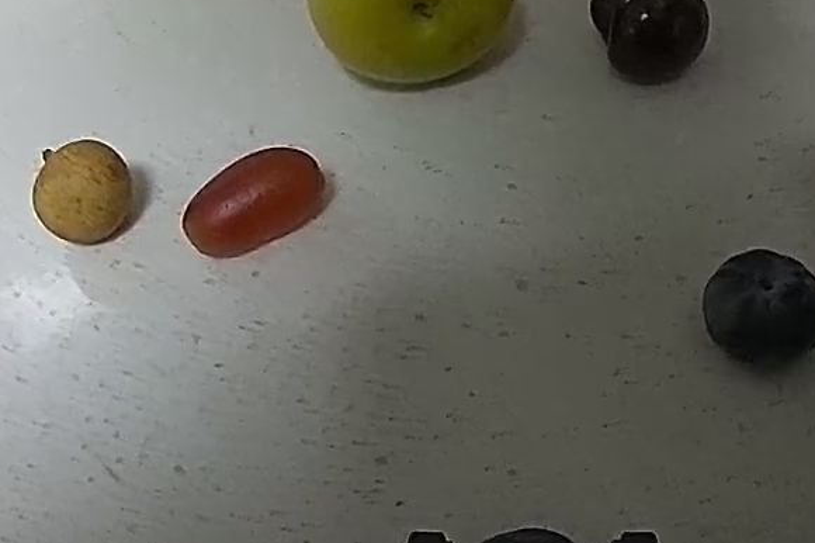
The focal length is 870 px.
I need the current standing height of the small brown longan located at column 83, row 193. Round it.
2 cm
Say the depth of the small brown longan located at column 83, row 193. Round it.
16 cm
